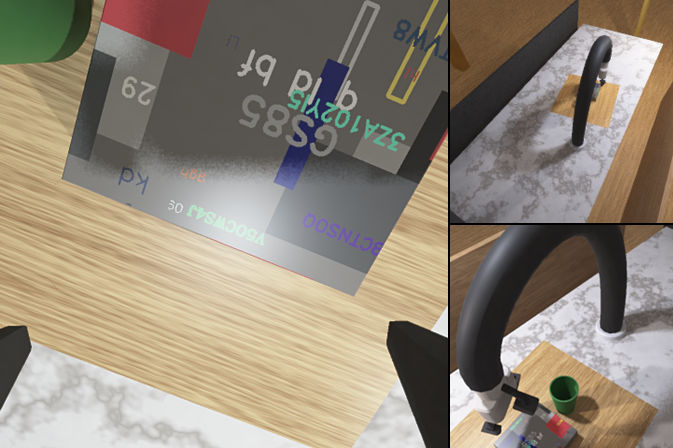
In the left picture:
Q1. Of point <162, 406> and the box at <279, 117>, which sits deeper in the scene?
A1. Probably point <162, 406>.

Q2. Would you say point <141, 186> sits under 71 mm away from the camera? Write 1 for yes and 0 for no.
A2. 0

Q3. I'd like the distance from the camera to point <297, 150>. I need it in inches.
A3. Estimated at 6.0 in.

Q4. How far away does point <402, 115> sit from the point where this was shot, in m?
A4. Estimated at 0.144 m.

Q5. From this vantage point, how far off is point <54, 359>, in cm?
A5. Maybe 24.0 cm.

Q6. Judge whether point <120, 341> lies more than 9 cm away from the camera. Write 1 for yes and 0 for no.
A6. 1

